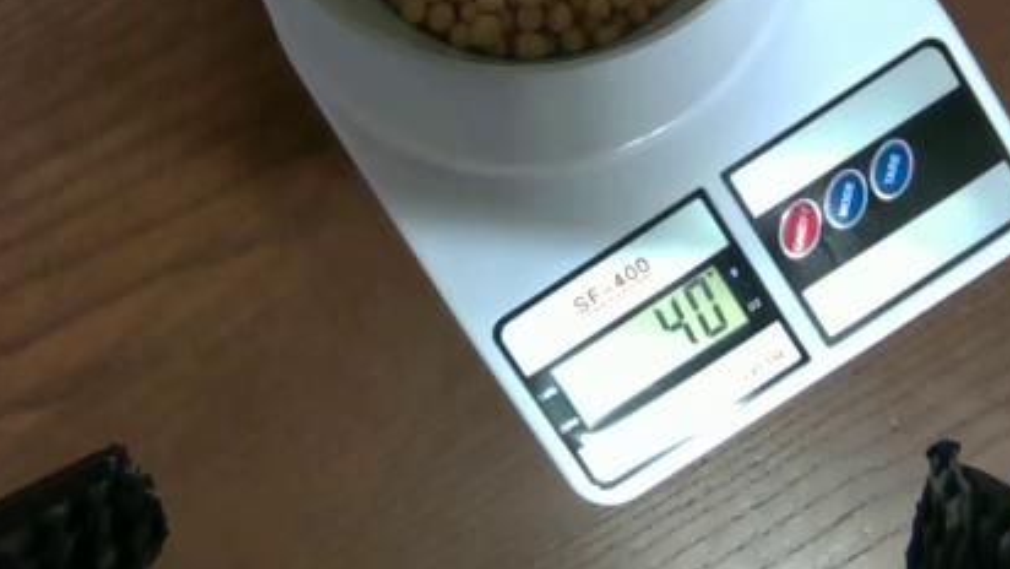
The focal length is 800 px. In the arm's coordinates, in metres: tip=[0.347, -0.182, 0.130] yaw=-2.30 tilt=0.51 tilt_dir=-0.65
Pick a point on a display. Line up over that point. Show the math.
Display: at (694, 315)
Going straight down, the gripper lands at: (554, 380)
Offset right in the image ≈ 0.036 m
Offset up in the image ≈ 0.018 m
Image right, in the arm's axes = (cos(yaw), sin(yaw)) = (cos(-2.30), sin(-2.30)) = (-0.666, -0.746)
Image up, in the arm's axes = (-sin(yaw), cos(yaw)) = (0.746, -0.666)
Move = offset right · image right + offset up · image up = 0.036 · (-0.666, -0.746) + 0.018 · (0.746, -0.666) = (-0.011, -0.039) m
Target = tip + move = (0.347, -0.182) + (-0.011, -0.039) = (0.336, -0.221) m
Distance to move = √((-0.011)² + (-0.039)²) = 0.041 m
Lined up already (within 0.02 m)? 0.041 ≥ 0.02, so no
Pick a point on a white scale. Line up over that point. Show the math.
White scale: at (672, 273)
Going straight down, the gripper lands at: (554, 380)
Offset right in the image ≈ 0.031 m
Offset up in the image ≈ 0.029 m
Image right, in the arm's axes = (cos(yaw), sin(yaw)) = (cos(-2.30), sin(-2.30)) = (-0.666, -0.746)
Image up, in the arm's axes = (-sin(yaw), cos(yaw)) = (0.746, -0.666)
Move = offset right · image right + offset up · image up = 0.031 · (-0.666, -0.746) + 0.029 · (0.746, -0.666) = (0.001, -0.042) m
Target = tip + move = (0.347, -0.182) + (0.001, -0.042) = (0.348, -0.224) m
Distance to move = √(0.001² + (-0.042)²) = 0.042 m
Lined up already (within 0.02 m)? 0.042 ≥ 0.02, so no
